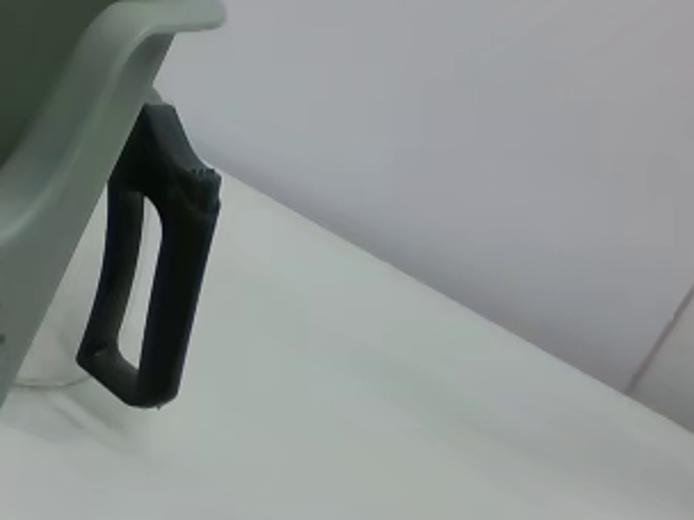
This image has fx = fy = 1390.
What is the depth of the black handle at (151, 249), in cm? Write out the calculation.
Actual size: about 10.2 cm
Edge pixels: (119, 397), (180, 123)
Size in the image = sqrt((180 - 119)^2 + (397 - 123)^2) = 281 px
Distance from the camera = focal length * actual size / size in the image = 1390 * 10.2 / 281 = 50.5 cm
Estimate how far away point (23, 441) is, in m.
0.500
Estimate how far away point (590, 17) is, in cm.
81.5
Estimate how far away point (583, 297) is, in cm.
86.2
